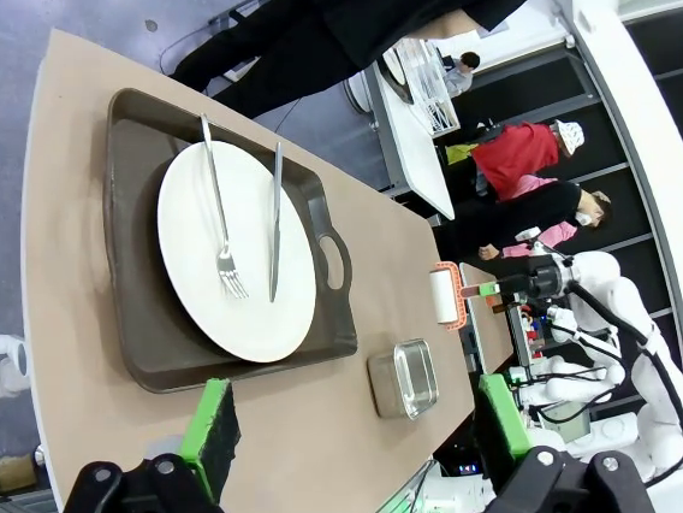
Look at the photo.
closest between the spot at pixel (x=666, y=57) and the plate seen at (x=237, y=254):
plate seen at (x=237, y=254)
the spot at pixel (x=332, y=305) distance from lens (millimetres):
638
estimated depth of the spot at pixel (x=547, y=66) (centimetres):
401
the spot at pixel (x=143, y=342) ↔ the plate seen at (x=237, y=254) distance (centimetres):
16
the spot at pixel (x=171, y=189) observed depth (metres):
0.40
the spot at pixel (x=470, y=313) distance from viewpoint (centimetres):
209
